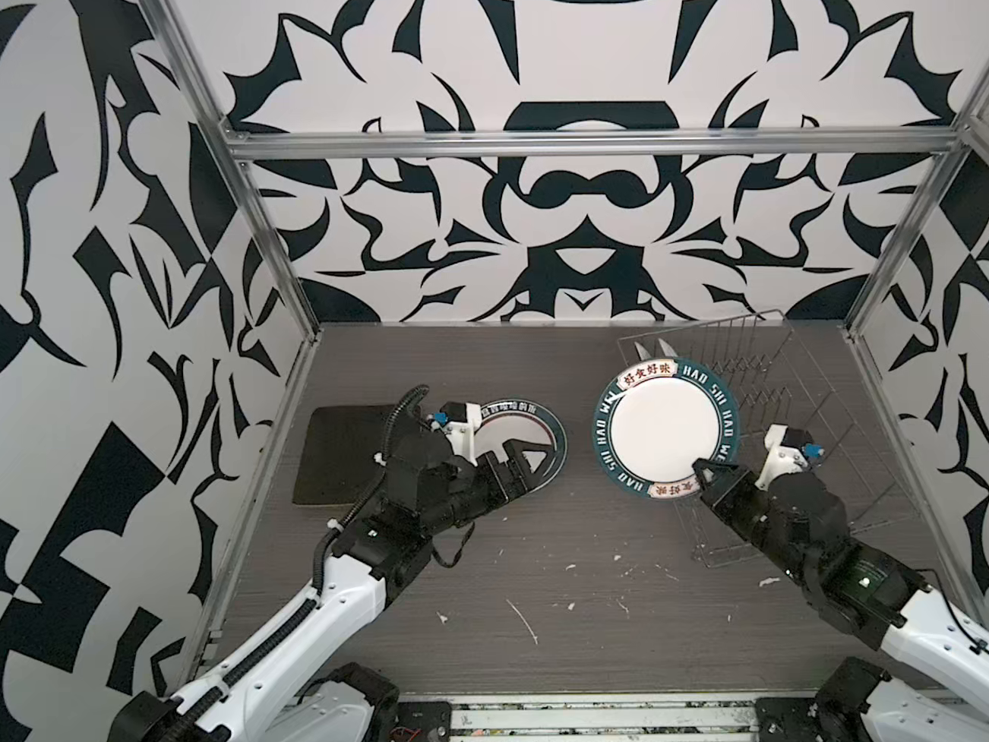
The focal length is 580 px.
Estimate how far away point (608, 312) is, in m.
1.276
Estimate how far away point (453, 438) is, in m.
0.735
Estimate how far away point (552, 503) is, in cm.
98.1
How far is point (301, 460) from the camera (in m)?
1.005
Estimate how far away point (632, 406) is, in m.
0.830
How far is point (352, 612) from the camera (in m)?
0.530
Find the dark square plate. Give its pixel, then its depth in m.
(323, 428), 1.049 m
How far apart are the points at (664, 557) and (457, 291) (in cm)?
68.8
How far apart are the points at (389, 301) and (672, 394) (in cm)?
71.6
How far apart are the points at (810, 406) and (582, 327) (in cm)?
50.8
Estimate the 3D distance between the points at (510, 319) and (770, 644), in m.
0.808
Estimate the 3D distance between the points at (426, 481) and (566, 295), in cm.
73.2
